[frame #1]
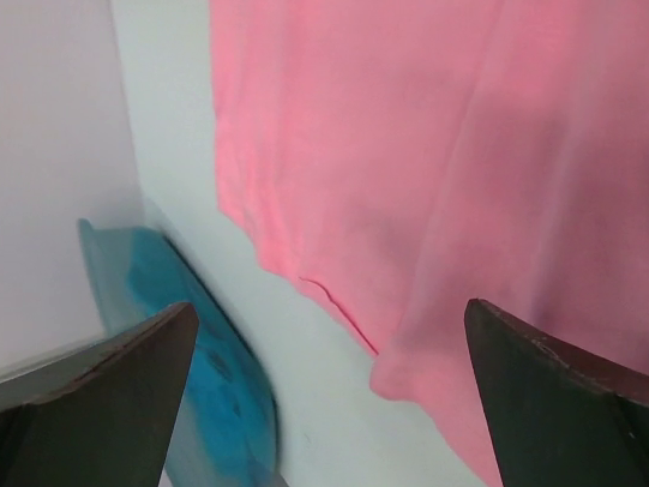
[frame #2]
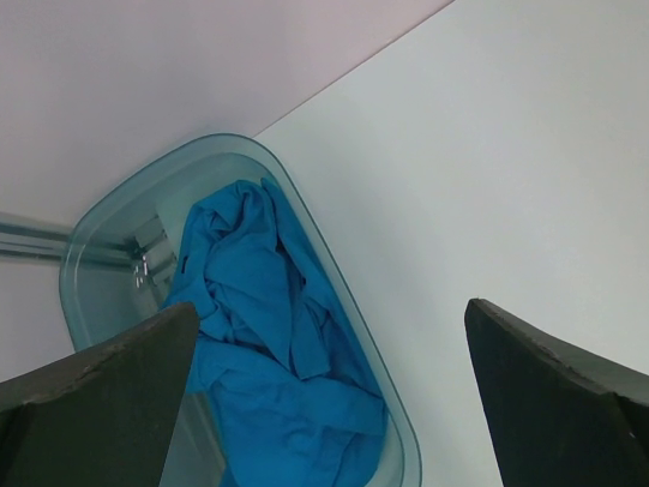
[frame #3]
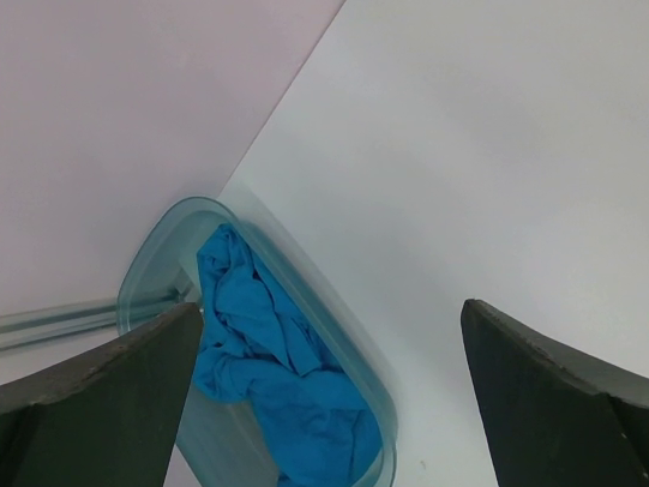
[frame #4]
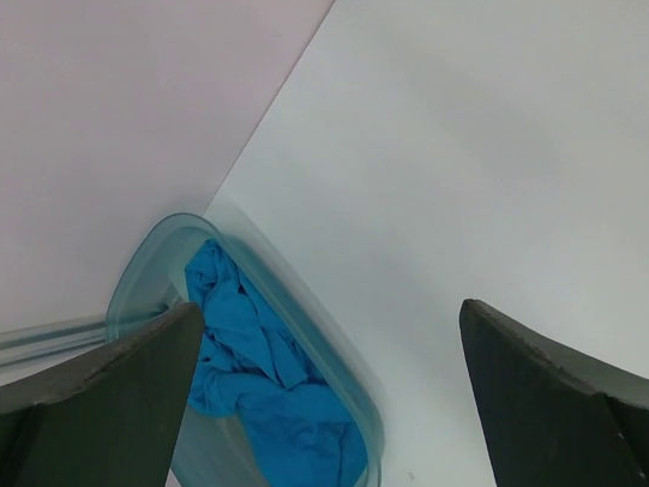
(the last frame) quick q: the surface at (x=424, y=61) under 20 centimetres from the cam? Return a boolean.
false

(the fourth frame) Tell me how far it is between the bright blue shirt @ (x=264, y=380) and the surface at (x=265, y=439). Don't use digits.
six centimetres

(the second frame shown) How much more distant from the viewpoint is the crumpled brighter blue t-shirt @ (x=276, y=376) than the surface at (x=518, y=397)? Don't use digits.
twenty-nine centimetres

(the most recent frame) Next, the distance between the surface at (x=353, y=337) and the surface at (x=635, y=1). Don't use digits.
thirty-six centimetres

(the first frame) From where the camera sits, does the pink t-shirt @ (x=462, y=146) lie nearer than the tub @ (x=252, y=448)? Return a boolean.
true

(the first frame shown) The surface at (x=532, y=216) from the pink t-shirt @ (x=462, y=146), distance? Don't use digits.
three centimetres

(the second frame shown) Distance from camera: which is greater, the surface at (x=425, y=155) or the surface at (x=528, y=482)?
the surface at (x=425, y=155)

